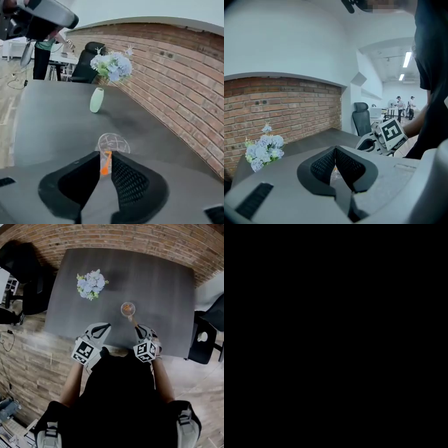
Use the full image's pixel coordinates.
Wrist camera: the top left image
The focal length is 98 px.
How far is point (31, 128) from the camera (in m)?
0.286
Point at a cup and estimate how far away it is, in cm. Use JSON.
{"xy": [113, 144], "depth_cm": 28.3}
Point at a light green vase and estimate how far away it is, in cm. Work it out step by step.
Position in the image: (96, 101)
Edge pixels: (92, 112), (100, 87)
Apparent size = sqrt((100 - 92)^2 + (112 - 87)^2) = 26 px
Actual size ≈ 12.9 cm
Depth = focal length * actual size / apparent size = 98 * 12.9 / 26 = 48.6 cm
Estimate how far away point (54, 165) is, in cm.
22.1
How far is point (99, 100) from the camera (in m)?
0.474
